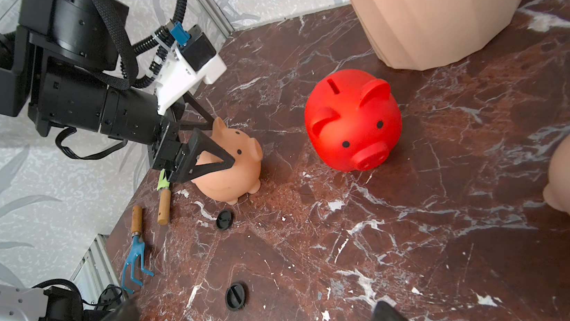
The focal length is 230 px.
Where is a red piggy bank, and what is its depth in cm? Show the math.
Pixel: (351, 110)
Opposite edges: (333, 73), (372, 168)
Size in the image = sqrt((372 - 333)**2 + (168 - 73)**2) = 103 px
Physical size ~ 11.1 cm
Distance = focal length * physical size / size in the image = 230 * 11.1 / 103 = 24.8 cm
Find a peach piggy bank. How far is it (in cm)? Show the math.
Pixel: (227, 184)
Opposite edges: (220, 200), (244, 133)
Size in the image = sqrt((244 - 220)**2 + (200 - 133)**2) = 71 px
Physical size ~ 10.5 cm
Distance = focal length * physical size / size in the image = 230 * 10.5 / 71 = 34.0 cm
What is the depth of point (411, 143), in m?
0.289
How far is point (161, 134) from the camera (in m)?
0.270
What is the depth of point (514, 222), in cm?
21.1
